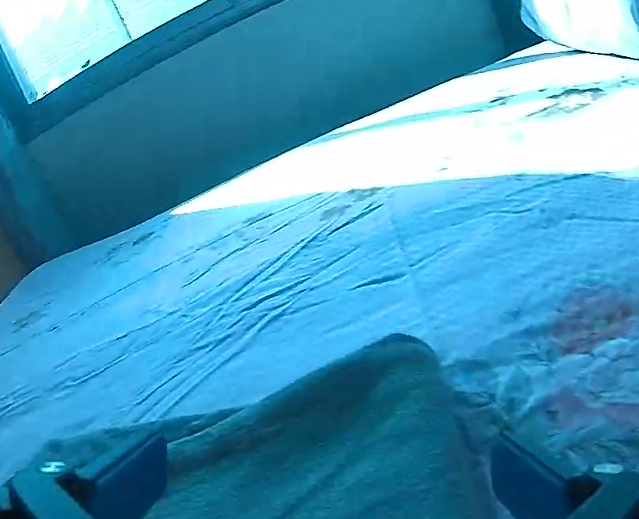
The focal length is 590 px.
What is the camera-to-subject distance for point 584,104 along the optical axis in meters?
0.643

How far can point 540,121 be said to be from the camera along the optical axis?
0.649m

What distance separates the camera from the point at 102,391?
505 mm

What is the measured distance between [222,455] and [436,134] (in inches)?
24.77

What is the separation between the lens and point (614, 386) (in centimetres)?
23.5

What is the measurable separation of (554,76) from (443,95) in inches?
10.97

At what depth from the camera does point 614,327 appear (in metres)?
0.269

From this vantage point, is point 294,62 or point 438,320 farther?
point 294,62

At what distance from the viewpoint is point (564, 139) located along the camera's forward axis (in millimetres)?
559

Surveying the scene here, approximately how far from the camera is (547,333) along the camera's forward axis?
29.3cm

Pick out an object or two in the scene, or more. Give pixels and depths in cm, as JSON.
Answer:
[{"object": "pants", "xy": [330, 475], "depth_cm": 24.7}]

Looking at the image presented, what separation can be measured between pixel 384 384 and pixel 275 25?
1.587 m

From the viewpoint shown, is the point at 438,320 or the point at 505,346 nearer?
the point at 505,346

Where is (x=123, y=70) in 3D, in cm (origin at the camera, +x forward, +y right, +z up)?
(170.3, -60.8, 59.2)

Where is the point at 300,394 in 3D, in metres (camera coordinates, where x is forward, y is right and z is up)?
(0.291, -0.010, -0.068)

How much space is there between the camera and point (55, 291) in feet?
3.633

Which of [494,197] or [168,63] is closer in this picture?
[494,197]

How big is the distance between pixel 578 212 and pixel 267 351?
0.250m
